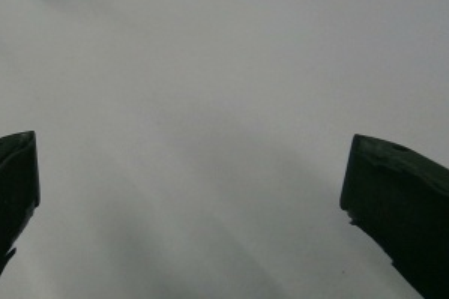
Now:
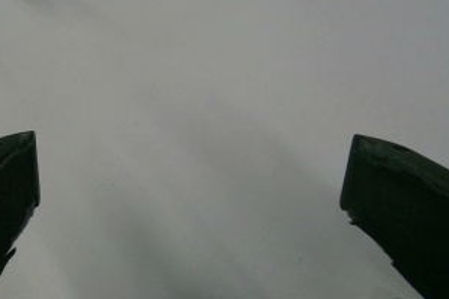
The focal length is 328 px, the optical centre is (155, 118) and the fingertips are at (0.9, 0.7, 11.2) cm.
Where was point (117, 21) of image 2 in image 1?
[134, 18]
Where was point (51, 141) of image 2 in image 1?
[55, 141]
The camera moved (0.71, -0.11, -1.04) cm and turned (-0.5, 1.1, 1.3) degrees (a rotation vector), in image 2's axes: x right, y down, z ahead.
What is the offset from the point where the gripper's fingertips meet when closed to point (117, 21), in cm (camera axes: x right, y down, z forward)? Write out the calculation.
Match in image 1: (134, 18)
Lens distortion: small
Corrected for the turn = (134, 18) rotated by (0.5, -1.1, -1.3) degrees = (125, 15)
Shift in x = 125 - 117 = 8 px, too small to triangulate
Estimated depth: about 26.3 cm
Right of the camera = (x - centre x) * depth / focal length = (117 - 155) * 26.3 / 328 = -3.0 cm
Down from the camera = (y - centre y) * depth / focal length = (21 - 118) * 26.3 / 328 = -7.8 cm
From the fingertips = (right, down, depth) - fingertips = (-3.0, -7.8, 26.3) - (0.9, 0.7, 11.2) = (-3.9, -8.5, 15.1) cm
Would closing now pinch that exact spot? no
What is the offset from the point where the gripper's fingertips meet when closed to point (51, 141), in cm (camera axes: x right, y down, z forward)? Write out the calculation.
Match in image 1: (55, 141)
Lens distortion: small
Corrected for the turn = (55, 141) rotated by (0.5, -1.1, -1.3) degrees = (49, 141)
Shift in x = 49 - 51 = -2 px, too small to triangulate
Estimated depth: about 19.3 cm
Right of the camera = (x - centre x) * depth / focal length = (51 - 155) * 19.3 / 328 = -6.1 cm
Down from the camera = (y - centre y) * depth / focal length = (141 - 118) * 19.3 / 328 = 1.4 cm
From the fingertips = (right, down, depth) - fingertips = (-6.1, 1.4, 19.3) - (0.9, 0.7, 11.2) = (-7.0, 0.7, 8.1) cm
Would closing now pinch that exact spot? no
